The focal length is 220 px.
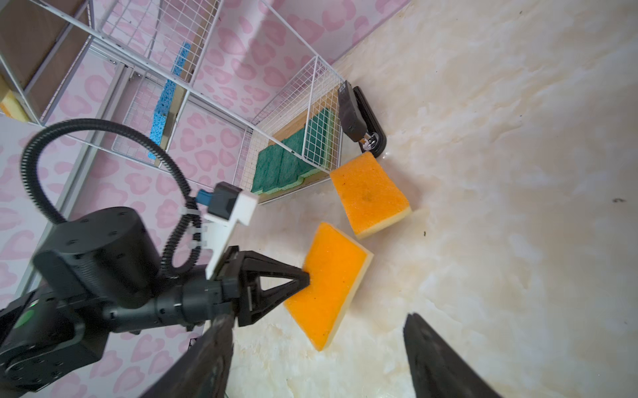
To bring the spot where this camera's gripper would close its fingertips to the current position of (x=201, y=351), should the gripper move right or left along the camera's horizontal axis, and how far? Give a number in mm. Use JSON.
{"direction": "left", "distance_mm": 36}

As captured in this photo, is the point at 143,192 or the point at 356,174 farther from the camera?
the point at 143,192

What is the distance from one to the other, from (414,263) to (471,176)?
105 mm

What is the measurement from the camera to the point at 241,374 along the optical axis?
452 millimetres

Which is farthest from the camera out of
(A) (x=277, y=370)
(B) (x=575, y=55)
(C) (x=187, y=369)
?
(A) (x=277, y=370)

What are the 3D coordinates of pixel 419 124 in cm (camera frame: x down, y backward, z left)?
(-9.4, -29.7, -13.5)

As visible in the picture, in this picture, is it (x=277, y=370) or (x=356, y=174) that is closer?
(x=356, y=174)

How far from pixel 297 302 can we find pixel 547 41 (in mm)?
364

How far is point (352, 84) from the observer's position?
43.8cm

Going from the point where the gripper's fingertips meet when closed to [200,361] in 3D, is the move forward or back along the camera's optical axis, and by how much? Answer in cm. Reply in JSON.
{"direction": "back", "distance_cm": 2.5}

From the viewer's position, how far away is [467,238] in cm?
22.1

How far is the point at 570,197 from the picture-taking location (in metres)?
0.176

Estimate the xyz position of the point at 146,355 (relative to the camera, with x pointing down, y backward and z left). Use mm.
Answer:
(426, -654, 501)

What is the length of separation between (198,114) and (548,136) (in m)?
0.901

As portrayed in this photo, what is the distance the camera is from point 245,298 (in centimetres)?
23.8

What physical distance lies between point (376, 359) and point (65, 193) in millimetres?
775

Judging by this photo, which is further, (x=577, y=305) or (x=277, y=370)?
(x=277, y=370)

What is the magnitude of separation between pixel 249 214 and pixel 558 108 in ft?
0.979

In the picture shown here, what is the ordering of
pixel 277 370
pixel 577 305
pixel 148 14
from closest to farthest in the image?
pixel 577 305, pixel 277 370, pixel 148 14

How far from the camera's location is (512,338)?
0.179 metres

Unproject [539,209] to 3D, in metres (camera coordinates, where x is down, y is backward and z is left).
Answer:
(0.007, -0.187, -0.186)

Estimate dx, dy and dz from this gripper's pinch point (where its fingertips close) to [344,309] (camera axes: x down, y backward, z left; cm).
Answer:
(6.0, -14.6, -3.0)

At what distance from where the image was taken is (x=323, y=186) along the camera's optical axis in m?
0.418

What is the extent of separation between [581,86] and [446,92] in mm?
116

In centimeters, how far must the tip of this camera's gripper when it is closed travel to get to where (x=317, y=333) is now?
17.7

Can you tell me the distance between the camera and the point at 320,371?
0.311m

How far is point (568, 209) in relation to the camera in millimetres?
175
